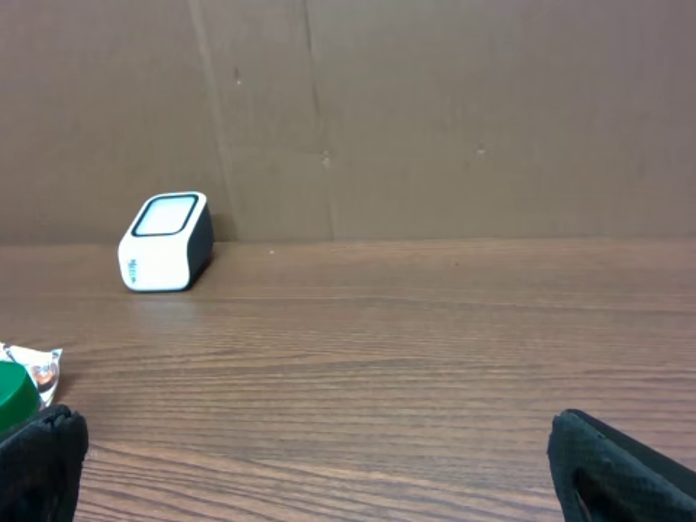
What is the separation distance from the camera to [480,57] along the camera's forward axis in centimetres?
52.5

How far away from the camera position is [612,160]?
54.4 centimetres

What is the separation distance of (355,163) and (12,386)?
1.445 ft

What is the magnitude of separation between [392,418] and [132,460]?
0.622ft

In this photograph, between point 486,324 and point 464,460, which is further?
point 486,324

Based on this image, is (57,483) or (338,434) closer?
(57,483)

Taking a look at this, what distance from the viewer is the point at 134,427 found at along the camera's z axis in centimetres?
36.0

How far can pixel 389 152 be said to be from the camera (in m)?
0.591

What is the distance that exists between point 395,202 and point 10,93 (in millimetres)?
596

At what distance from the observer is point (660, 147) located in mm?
529

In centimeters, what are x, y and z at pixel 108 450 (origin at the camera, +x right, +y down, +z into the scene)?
(-17.9, 14.1, 34.0)

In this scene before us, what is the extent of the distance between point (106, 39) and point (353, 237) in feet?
1.379

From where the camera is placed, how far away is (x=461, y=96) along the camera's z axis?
546 millimetres

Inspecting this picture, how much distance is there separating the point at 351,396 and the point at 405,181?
31.9 centimetres

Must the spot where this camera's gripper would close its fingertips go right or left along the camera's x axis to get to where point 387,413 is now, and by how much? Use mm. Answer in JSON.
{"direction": "right", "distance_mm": 34}

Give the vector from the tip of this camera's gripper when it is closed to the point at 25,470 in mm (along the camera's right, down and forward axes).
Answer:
(-49, 0, -20)

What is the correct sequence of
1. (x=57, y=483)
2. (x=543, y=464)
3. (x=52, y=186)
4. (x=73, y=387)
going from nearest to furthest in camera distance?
(x=57, y=483)
(x=543, y=464)
(x=73, y=387)
(x=52, y=186)

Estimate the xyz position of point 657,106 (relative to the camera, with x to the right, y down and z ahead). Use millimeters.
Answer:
(330, -165, 513)

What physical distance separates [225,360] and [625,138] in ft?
1.604

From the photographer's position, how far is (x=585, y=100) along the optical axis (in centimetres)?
52.4

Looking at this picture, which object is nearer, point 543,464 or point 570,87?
point 543,464

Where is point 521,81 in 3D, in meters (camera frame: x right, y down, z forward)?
(0.192, -0.199, 0.528)

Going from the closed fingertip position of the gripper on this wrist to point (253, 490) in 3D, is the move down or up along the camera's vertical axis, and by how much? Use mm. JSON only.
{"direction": "down", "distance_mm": 113}

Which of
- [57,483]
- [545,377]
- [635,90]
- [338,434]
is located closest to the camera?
[57,483]

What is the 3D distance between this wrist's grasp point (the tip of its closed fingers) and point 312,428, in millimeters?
265

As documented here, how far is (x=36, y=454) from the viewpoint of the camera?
7.8 centimetres

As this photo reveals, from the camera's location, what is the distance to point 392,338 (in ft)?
1.424
